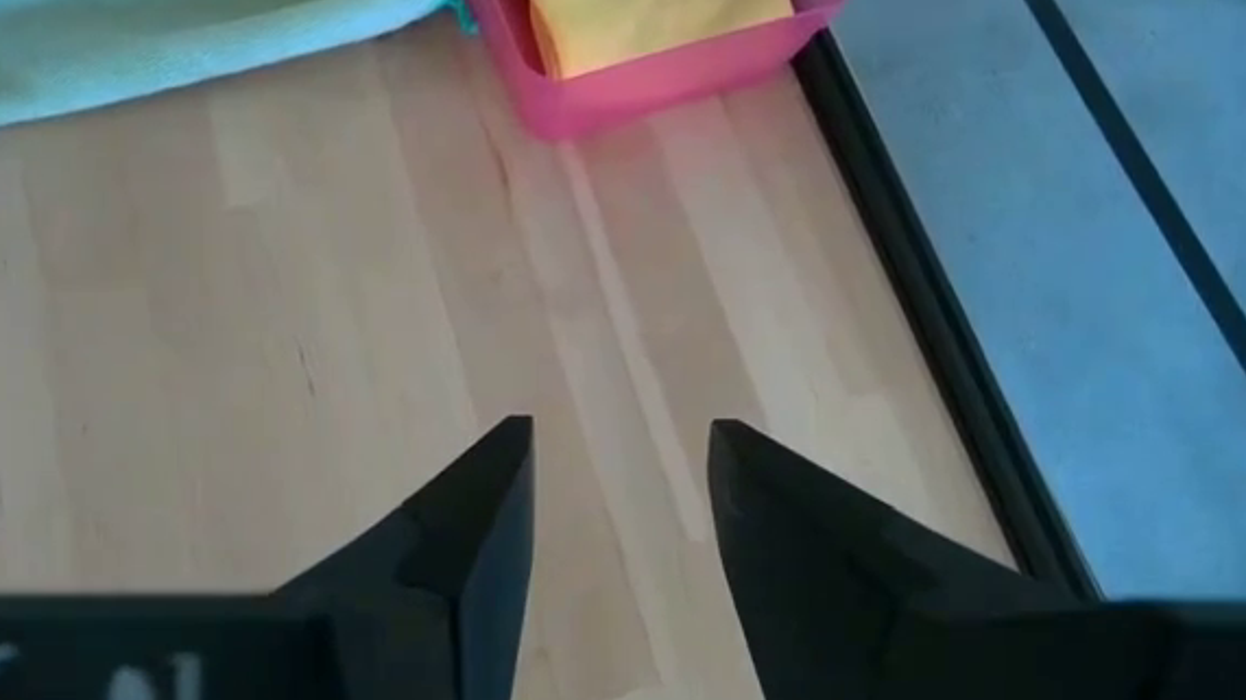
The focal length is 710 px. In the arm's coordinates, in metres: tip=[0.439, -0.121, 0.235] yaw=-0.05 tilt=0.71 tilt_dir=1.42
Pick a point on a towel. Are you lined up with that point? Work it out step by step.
Towel: at (20, 33)
Going straight down, the gripper lands at: (541, 548)
Error right in the picture: about -0.276 m
Error up in the picture: about 0.249 m
Picture right, in the arm's axes = (cos(yaw), sin(yaw)) = (cos(-0.05), sin(-0.05)) = (0.999, -0.050)
Picture up, in the arm's axes = (-sin(yaw), cos(yaw)) = (0.050, 0.999)
Move = error right * picture right + error up * picture up = -0.276 * (0.999, -0.050) + 0.249 * (0.050, 0.999) = (-0.263, 0.263) m
Goal = tip + move = (0.439, -0.121) + (-0.263, 0.263) = (0.176, 0.142) m
Length of the move = sqrt((-0.263)^2 + 0.263^2) = 0.372 m
Lined up (within 0.02 m)? 0.372 >= 0.02, so no
